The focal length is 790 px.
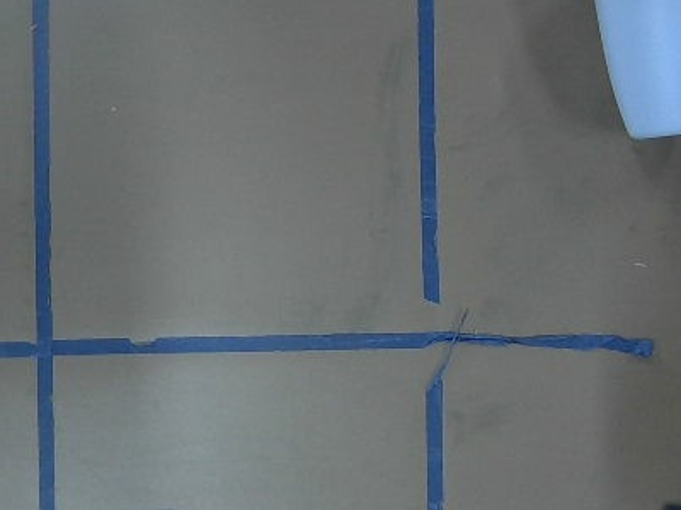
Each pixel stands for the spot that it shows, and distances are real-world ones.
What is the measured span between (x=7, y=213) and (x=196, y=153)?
0.126 meters

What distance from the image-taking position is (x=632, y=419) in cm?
48.8

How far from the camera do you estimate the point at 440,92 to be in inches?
19.33

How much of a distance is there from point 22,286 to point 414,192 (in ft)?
0.832

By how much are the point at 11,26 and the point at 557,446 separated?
43.3 centimetres

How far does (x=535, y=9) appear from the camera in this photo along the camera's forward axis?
0.489 meters

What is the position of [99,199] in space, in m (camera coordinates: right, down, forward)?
(-0.152, -0.035, 0.500)

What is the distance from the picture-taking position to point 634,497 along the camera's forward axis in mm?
489

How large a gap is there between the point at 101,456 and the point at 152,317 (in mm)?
94

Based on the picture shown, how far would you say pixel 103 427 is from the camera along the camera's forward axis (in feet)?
1.647

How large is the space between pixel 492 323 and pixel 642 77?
0.555ft

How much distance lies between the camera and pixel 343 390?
0.495 metres

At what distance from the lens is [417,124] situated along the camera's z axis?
0.492m

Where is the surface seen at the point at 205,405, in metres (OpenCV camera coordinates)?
(-0.085, 0.095, 0.499)

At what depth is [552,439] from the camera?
49.1 cm

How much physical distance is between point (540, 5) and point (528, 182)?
11.1cm

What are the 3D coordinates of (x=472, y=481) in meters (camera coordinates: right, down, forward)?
(0.082, 0.141, 0.493)

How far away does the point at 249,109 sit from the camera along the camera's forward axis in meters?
0.496
